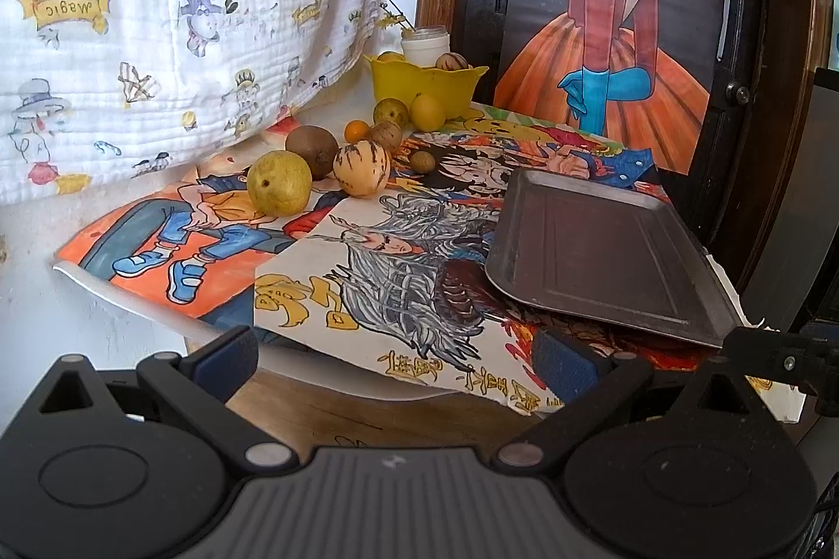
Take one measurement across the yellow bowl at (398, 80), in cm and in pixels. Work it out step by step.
True size ~ 16.6 cm
Edges: (373, 84), (473, 93)
Size in pixels = sqrt((473 - 373)**2 + (93 - 84)**2) = 100 px
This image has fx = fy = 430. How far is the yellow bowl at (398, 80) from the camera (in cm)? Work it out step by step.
Depth = focal length * true size / size in pixels = 430 * 16.6 / 100 = 71.4 cm
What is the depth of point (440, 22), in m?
0.790
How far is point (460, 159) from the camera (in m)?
0.537
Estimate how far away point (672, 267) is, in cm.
32.9
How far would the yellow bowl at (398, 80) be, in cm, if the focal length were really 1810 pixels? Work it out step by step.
Depth = focal length * true size / size in pixels = 1810 * 16.6 / 100 = 300.5 cm
